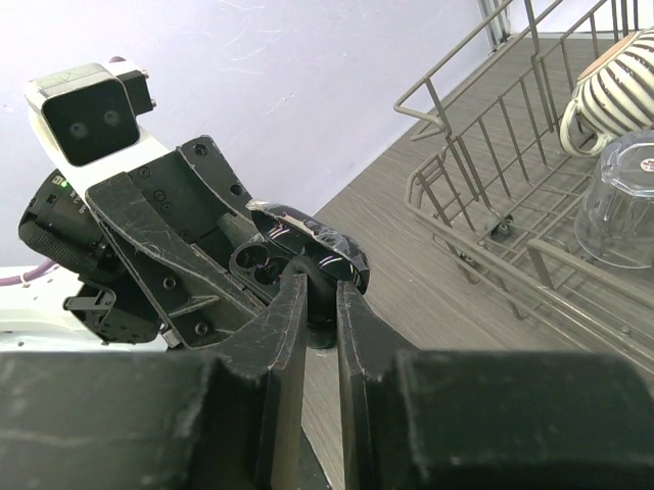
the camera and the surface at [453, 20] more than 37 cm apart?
Yes.

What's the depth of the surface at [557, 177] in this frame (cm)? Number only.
48.9

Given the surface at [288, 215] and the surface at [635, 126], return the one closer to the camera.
surface at [288, 215]

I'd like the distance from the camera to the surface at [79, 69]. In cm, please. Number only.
20.5

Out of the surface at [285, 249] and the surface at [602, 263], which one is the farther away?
surface at [602, 263]

